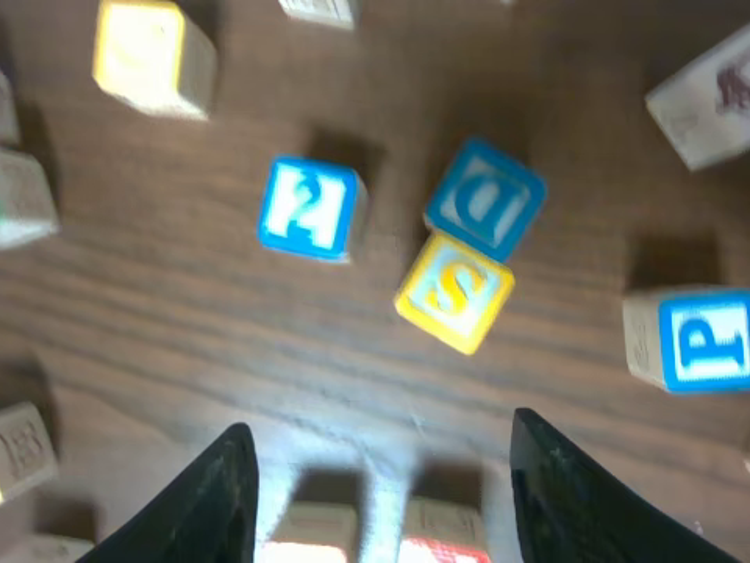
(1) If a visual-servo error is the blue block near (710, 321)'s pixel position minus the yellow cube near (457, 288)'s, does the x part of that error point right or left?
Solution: right
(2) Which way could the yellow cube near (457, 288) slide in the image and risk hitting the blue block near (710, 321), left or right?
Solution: right
